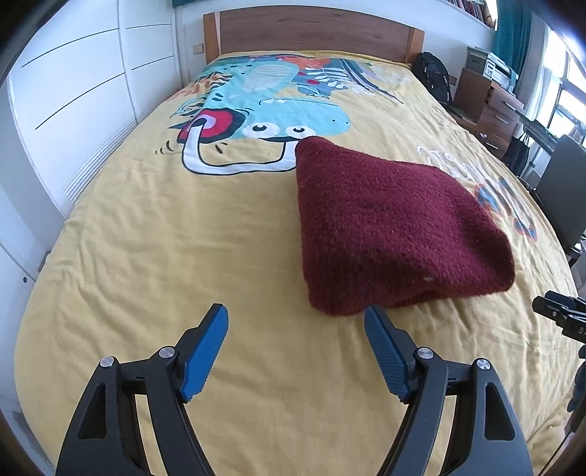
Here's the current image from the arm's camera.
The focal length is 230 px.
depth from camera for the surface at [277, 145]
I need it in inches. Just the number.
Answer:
16.3
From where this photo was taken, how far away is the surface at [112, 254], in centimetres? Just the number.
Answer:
25.9
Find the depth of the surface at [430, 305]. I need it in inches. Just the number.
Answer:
9.0
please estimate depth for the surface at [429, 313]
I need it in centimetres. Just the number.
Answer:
22.3
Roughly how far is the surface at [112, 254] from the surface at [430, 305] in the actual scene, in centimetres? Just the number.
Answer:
44.5
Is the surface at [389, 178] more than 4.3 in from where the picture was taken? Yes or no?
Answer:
Yes
